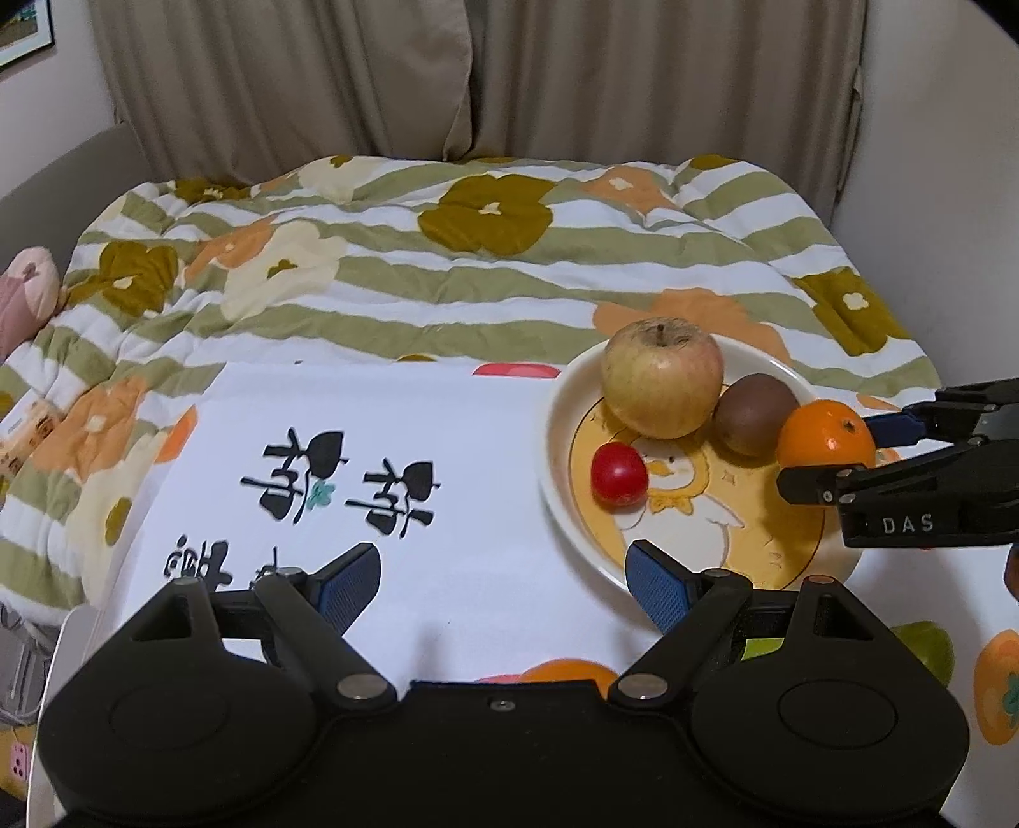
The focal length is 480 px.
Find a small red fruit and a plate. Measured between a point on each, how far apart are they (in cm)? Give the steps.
Small red fruit: pixel (617, 463), depth ≈ 23.8 cm
Plate: pixel (712, 507), depth ≈ 24.6 cm
Difference in the image plane ≈ 6.4 cm
Depth difference = 24.6 - 23.8 = 0.8 cm
Distance = √(difference in the image plane² + depth difference²) = √(6.4² + 0.8²) = 6.4 cm
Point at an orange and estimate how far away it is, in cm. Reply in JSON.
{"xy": [822, 432], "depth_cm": 19.2}
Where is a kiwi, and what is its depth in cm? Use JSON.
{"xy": [755, 406], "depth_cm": 24.8}
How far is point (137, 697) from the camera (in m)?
0.05
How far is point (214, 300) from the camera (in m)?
0.73
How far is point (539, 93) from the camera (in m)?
0.95
